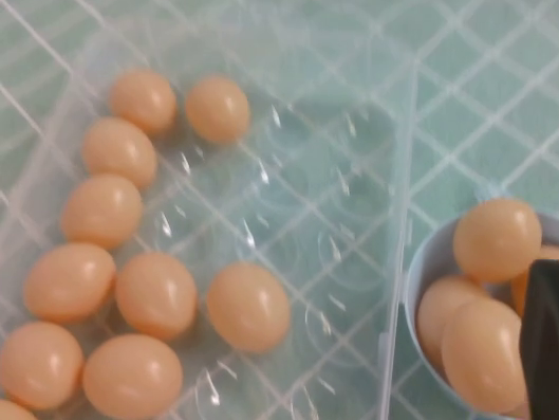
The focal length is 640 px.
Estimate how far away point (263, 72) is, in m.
0.50
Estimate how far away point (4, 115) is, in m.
0.49
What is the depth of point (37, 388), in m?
0.32
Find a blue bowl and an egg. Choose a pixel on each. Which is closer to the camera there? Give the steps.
Blue bowl: pixel (433, 261), depth ≈ 35.7 cm
Egg: pixel (132, 377), depth ≈ 32.4 cm
Comparison: 32.4 < 35.7
Closer: egg
